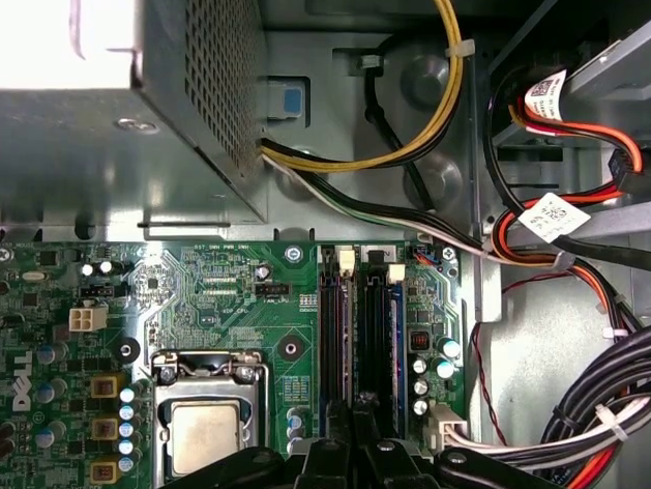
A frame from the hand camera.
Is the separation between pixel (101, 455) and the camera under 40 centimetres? Yes.
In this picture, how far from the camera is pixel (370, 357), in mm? 180 millimetres.
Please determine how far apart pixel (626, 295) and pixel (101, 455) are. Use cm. 23.3 centimetres.
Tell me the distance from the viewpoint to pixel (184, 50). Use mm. 70 millimetres.
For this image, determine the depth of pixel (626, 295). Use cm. 16.2 centimetres.
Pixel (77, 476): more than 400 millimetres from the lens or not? No.
